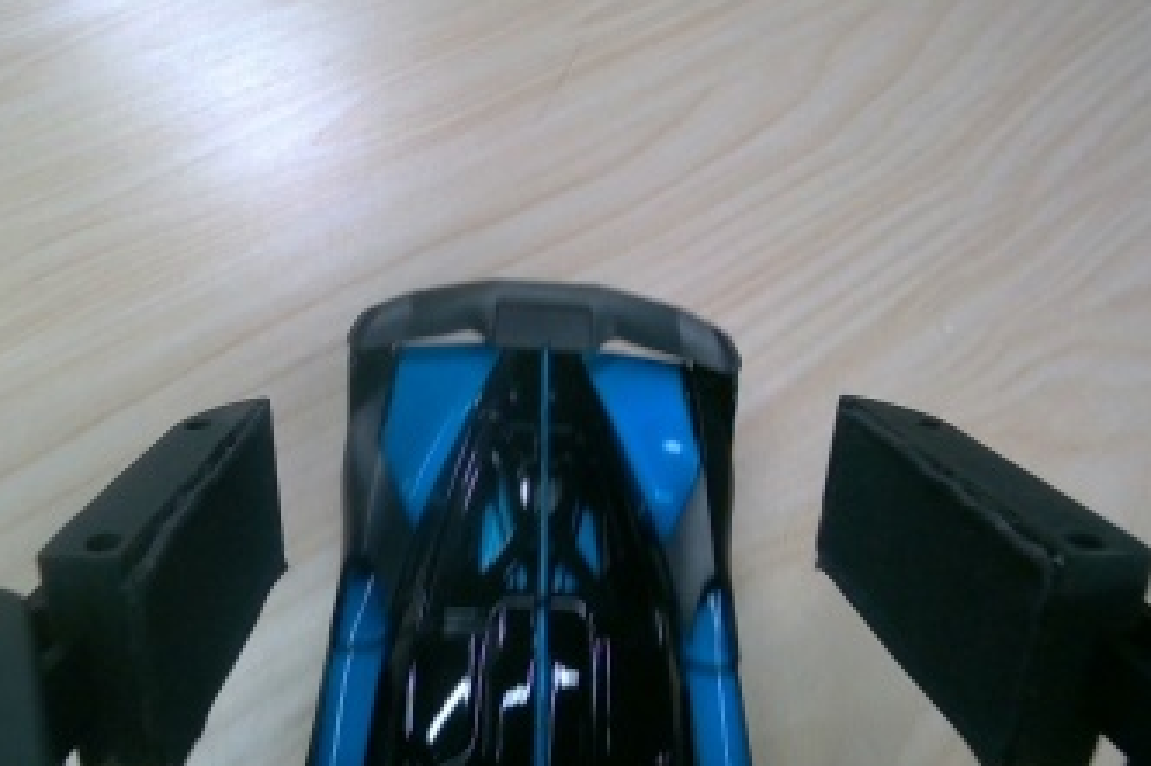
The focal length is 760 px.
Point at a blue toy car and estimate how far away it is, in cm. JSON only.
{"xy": [532, 681], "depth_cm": 10.3}
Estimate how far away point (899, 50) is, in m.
0.243
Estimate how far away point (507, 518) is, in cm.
11.7
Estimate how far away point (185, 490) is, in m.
0.074
